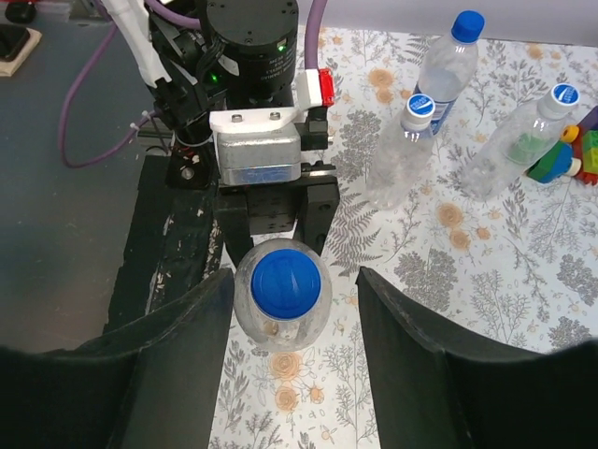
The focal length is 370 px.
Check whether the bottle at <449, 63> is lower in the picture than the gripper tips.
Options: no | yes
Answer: no
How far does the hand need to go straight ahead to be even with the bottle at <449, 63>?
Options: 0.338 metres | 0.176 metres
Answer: 0.338 metres
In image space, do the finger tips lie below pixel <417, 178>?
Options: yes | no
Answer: yes
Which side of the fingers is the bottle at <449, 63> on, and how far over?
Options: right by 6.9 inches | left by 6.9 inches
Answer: right by 6.9 inches
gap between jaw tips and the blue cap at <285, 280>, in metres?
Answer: 0.005 metres
